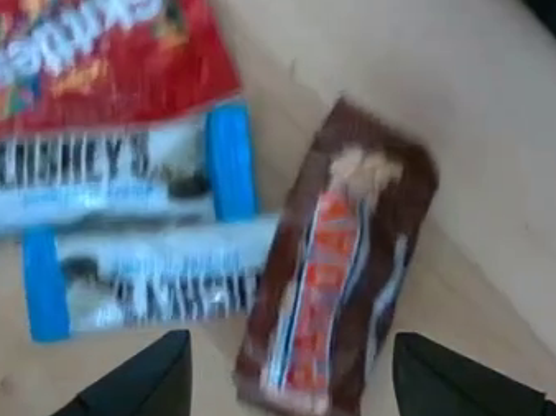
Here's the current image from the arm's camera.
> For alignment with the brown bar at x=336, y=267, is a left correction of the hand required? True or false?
False
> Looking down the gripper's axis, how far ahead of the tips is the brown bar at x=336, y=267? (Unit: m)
Around 0.041 meters
